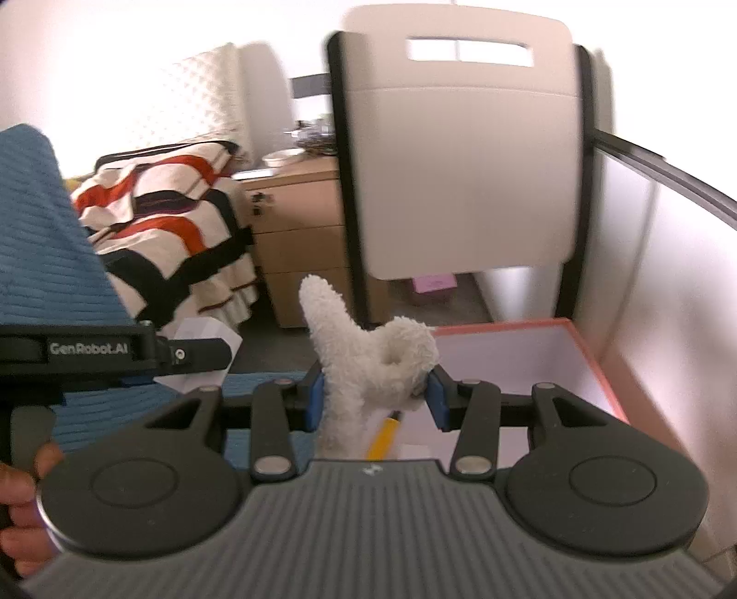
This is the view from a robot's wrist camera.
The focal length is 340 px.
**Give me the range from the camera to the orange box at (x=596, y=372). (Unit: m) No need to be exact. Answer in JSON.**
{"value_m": 0.34}

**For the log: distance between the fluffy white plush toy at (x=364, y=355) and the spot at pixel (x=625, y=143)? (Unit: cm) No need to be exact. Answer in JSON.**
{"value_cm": 43}

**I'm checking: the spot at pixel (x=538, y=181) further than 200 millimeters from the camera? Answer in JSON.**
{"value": true}

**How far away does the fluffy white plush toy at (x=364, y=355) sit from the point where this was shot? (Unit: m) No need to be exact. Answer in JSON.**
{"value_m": 0.14}

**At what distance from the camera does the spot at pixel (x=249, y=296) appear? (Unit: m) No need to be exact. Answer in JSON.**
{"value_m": 1.10}

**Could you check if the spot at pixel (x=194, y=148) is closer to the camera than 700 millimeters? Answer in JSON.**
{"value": false}

